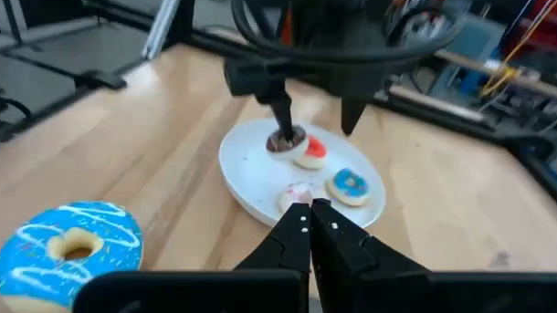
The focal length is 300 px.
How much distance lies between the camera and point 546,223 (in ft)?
1.393

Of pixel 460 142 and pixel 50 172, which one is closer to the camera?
pixel 50 172

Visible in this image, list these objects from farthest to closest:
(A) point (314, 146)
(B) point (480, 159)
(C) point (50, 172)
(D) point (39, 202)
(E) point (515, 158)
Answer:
(E) point (515, 158) > (B) point (480, 159) > (A) point (314, 146) > (C) point (50, 172) > (D) point (39, 202)

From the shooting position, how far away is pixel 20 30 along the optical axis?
2.106 metres

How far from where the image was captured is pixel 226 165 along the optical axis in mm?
316

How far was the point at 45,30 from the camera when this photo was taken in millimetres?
2216

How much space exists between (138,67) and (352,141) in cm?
35.9

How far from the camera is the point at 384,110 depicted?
0.596 metres

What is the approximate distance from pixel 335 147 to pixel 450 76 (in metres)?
2.130

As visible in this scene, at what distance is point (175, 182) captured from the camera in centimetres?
29.6

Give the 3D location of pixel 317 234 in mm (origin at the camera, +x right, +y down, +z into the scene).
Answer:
(11, 23, 86)

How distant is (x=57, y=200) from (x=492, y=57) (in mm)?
2415

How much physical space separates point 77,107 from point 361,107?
327mm

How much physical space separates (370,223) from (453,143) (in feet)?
1.211

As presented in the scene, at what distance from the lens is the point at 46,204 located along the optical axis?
0.238 m

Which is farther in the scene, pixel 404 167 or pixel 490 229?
pixel 404 167

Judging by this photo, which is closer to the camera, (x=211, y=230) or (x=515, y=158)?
(x=211, y=230)

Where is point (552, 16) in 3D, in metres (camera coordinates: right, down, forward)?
(2.504, -1.275, 2.677)

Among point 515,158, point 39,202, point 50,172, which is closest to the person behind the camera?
point 39,202

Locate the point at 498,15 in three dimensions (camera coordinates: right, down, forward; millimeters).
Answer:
(2088, -1346, 2782)

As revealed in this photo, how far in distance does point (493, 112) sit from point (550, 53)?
0.667 meters

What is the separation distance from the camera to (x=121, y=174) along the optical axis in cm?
28.5

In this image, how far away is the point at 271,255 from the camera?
0.065 metres
